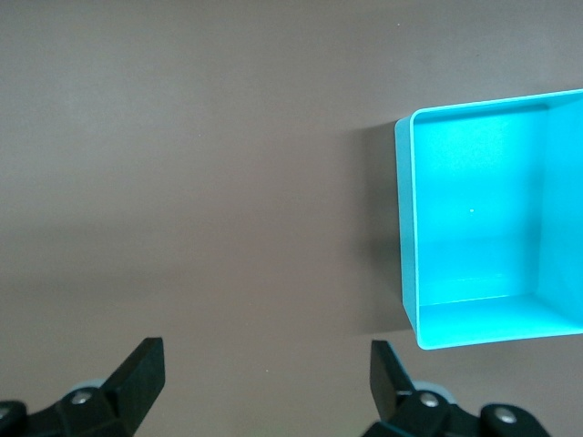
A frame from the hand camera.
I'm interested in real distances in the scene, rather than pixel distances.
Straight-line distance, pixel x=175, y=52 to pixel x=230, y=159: 6 inches.
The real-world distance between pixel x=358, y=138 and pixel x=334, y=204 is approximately 4 inches.
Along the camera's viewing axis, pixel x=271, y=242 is 22 inches out.
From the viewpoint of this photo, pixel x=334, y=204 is 21 inches away.
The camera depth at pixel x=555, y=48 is 19 inches.
